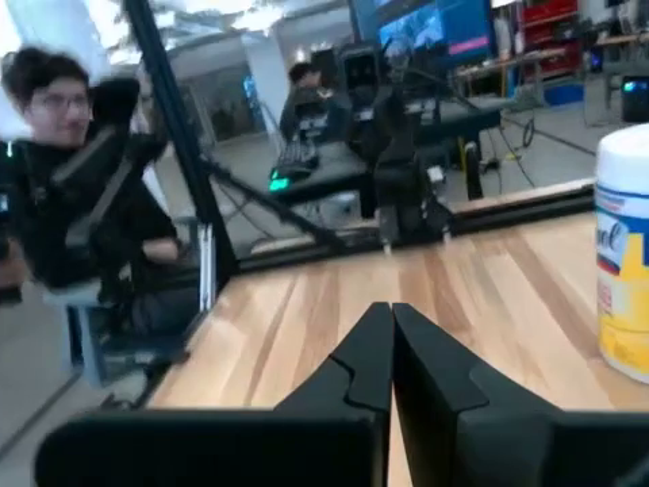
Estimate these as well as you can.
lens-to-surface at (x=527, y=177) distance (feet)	12.0
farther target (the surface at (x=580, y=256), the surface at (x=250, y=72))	surface at (x=250, y=72)
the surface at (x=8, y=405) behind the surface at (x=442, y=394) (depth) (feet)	7.5
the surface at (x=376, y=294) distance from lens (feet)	2.2
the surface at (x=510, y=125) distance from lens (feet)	17.8
